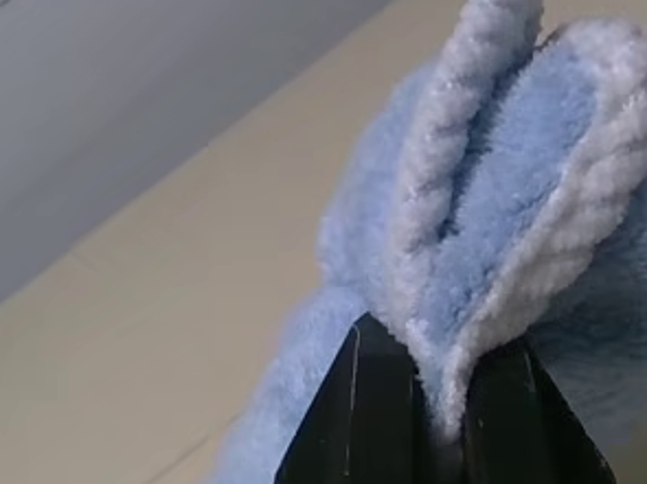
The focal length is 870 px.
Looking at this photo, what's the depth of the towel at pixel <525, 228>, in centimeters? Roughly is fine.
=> 11
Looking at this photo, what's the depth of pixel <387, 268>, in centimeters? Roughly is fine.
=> 12
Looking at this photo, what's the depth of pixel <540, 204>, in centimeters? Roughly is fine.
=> 11
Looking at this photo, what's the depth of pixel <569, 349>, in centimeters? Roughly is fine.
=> 13
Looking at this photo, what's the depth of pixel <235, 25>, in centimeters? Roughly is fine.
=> 91
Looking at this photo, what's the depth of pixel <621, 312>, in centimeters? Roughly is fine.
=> 13
